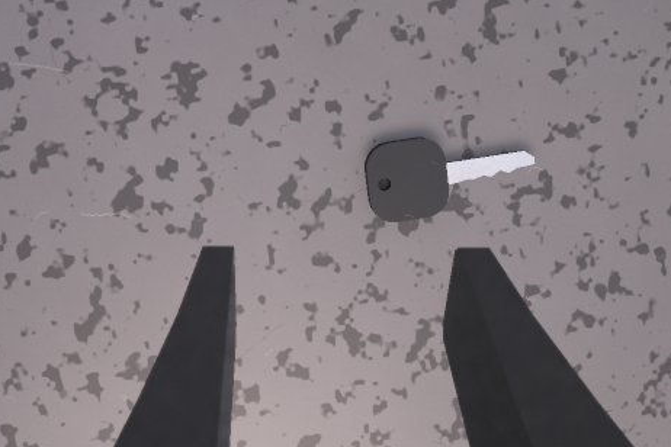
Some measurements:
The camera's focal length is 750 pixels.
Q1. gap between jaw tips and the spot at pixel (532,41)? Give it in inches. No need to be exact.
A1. Approximately 6in.

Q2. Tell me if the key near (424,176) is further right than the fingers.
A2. Yep.

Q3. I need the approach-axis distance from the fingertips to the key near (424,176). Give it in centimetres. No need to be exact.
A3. I'd say 11cm.

